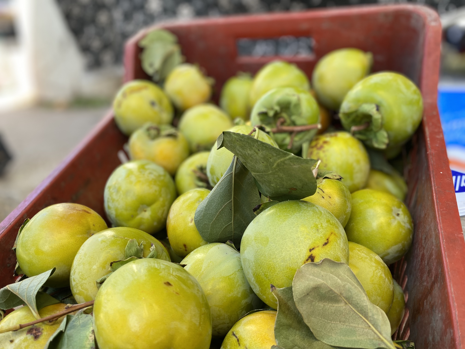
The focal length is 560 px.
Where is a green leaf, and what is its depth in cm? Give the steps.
Pixel: (272, 167)
Opposite edges: (219, 135), (314, 192)
Apparent size = sqrt((314 - 219)^2 + (192 - 135)^2) = 111 px
Actual size ≈ 7.1 cm
Depth = focal length * actual size / apparent size = 560 * 7.1 / 111 = 35.8 cm
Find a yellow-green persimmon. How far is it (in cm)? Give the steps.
Pixel: (56, 240)
Opposite edges: (24, 273), (88, 207)
Apparent size = sqrt((88 - 24)^2 + (273 - 207)^2) = 92 px
Actual size ≈ 6.8 cm
Depth = focal length * actual size / apparent size = 560 * 6.8 / 92 = 41.4 cm
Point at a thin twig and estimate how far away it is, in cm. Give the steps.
Pixel: (295, 128)
Opposite edges: (271, 130), (321, 126)
Apparent size = sqrt((321 - 271)^2 + (130 - 126)^2) = 50 px
Actual size ≈ 4.4 cm
Depth = focal length * actual size / apparent size = 560 * 4.4 / 50 = 49.3 cm
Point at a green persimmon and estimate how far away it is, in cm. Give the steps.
Pixel: (288, 244)
Opposite edges: (244, 271), (334, 217)
Apparent size = sqrt((334 - 244)^2 + (271 - 217)^2) = 105 px
Actual size ≈ 6.7 cm
Depth = focal length * actual size / apparent size = 560 * 6.7 / 105 = 35.7 cm
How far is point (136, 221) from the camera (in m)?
0.476
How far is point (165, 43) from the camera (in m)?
0.684
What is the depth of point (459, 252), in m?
0.353
